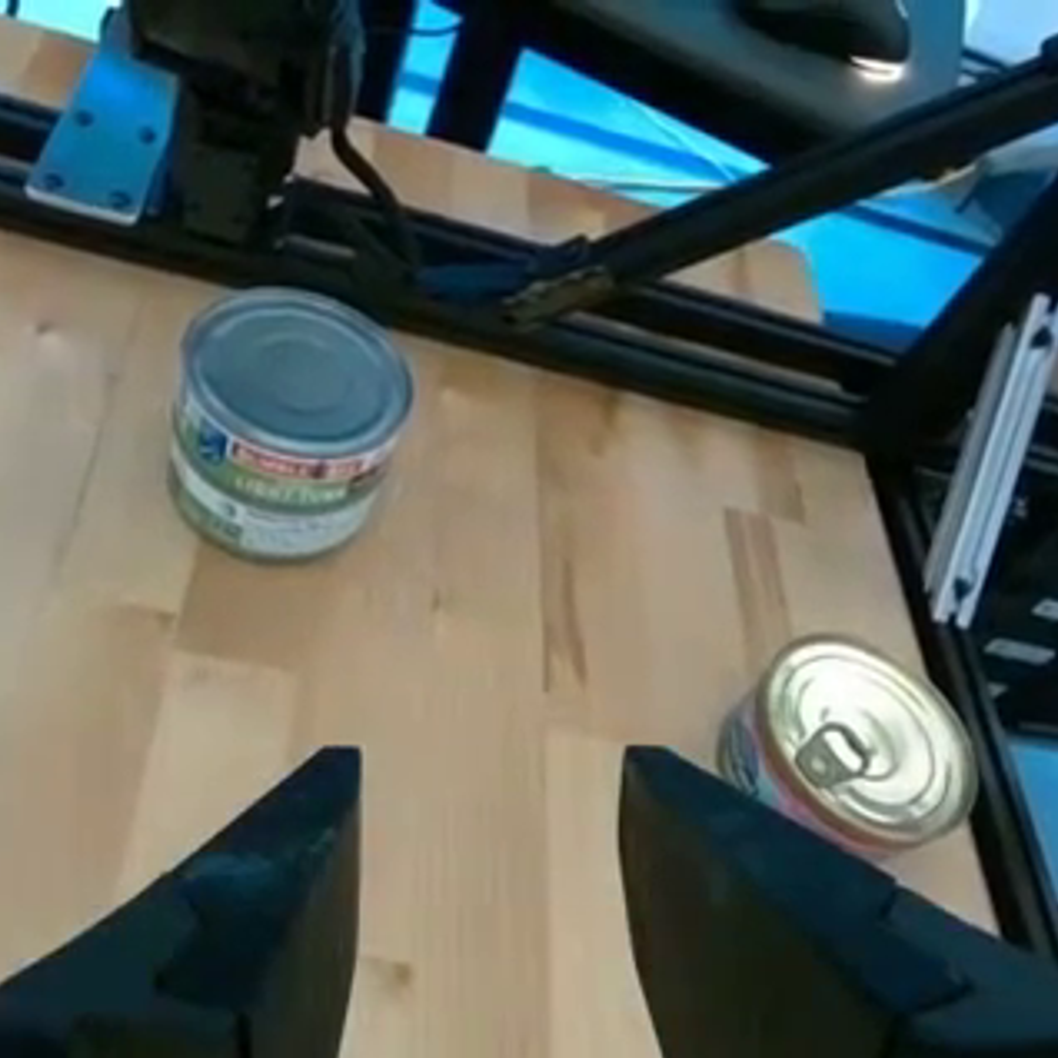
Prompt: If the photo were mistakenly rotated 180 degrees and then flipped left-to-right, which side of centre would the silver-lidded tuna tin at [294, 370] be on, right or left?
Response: left

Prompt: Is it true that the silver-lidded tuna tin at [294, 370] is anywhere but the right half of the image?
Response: yes

